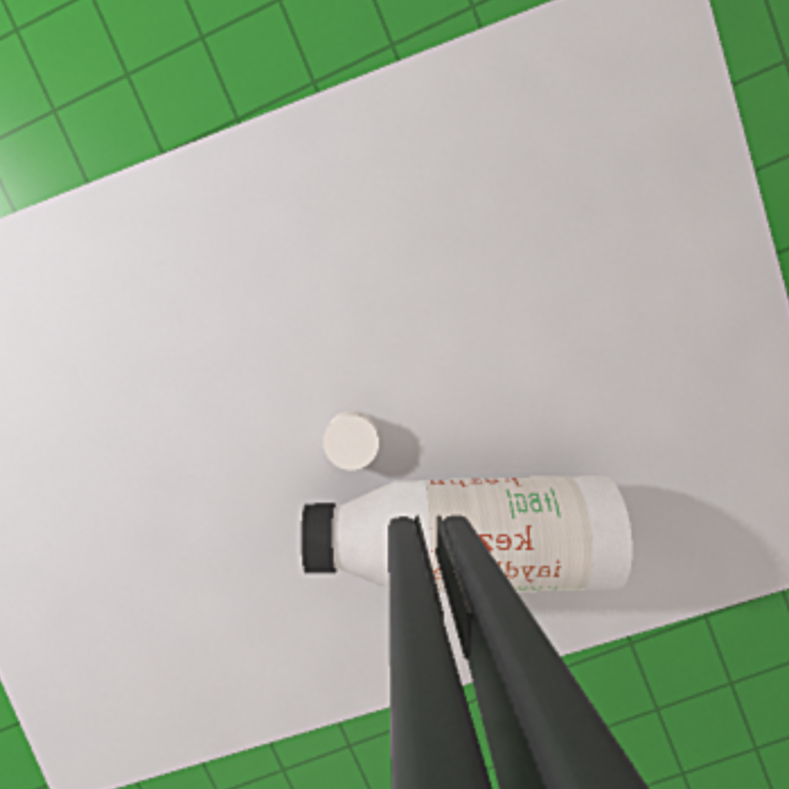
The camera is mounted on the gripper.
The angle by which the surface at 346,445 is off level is 0°.
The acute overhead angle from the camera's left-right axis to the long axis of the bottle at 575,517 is 2°.
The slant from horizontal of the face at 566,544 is 9°.
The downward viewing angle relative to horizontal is 83°.
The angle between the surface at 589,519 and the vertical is 58°.
